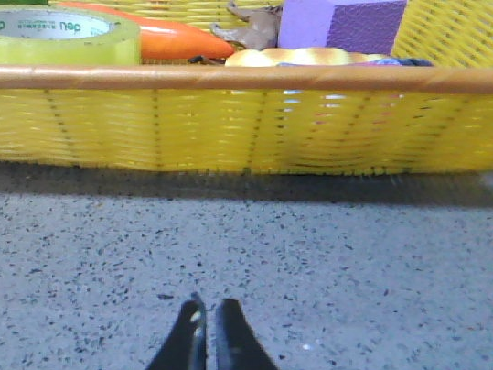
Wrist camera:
The yellow basket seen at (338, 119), left or right of the fingertips, and how much?
right by 5.9 centimetres

For pointing straight at the yellow basket, is the needed shift up or down in the camera frame?
up

Would the yellow basket remain out ahead of the end effector after it moves 20 centimetres forward?
no

